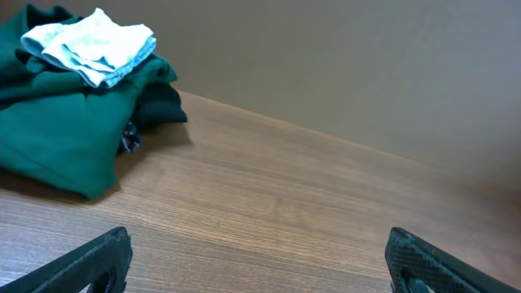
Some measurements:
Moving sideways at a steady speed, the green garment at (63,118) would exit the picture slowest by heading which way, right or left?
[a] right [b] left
a
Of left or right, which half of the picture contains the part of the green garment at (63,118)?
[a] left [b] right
a
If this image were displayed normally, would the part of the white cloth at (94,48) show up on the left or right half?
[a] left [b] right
a
